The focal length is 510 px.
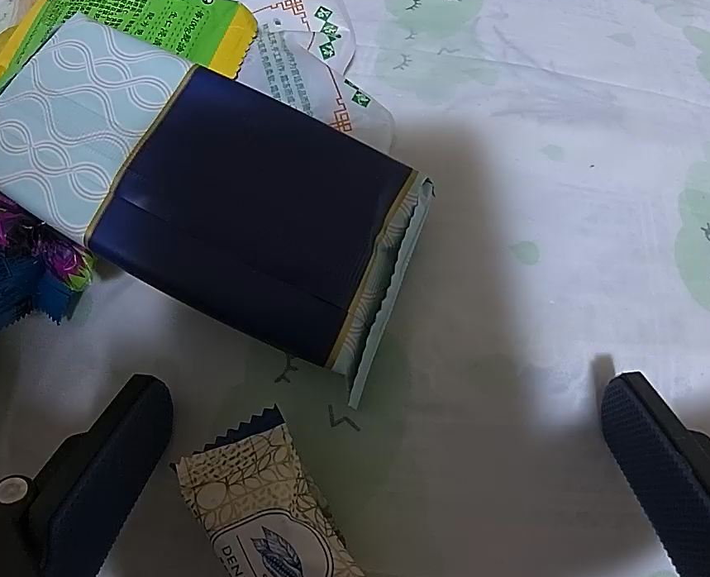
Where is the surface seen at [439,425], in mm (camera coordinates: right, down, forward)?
(19, 31, 111)

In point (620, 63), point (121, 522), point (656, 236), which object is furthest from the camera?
point (620, 63)

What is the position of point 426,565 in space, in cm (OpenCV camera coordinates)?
(1.4, 5.9, 9.6)

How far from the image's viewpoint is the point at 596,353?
0.116 metres

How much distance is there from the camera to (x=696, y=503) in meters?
0.063

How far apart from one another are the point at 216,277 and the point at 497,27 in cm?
16.3

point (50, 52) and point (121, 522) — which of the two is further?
point (50, 52)

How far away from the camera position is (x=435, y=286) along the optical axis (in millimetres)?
129

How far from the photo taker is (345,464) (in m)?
0.108

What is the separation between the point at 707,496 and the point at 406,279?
8.8cm

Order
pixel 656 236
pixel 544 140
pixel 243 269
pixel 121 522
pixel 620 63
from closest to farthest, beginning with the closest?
pixel 121 522 → pixel 243 269 → pixel 656 236 → pixel 544 140 → pixel 620 63

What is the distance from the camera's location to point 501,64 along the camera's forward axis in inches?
6.87

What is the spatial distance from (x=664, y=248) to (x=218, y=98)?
0.130 meters

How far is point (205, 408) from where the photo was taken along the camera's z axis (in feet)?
0.383

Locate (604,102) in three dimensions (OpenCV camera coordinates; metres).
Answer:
(0.092, -0.067, 0.162)

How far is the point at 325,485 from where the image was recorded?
10.6cm

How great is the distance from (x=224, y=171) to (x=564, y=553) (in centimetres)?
11.3

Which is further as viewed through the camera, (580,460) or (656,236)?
(656,236)

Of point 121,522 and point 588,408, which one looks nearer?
point 121,522

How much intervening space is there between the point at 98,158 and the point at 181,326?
0.157 feet

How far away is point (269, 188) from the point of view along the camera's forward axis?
10.9 centimetres

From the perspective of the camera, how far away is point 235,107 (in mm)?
111

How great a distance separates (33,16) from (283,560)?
18.0 centimetres
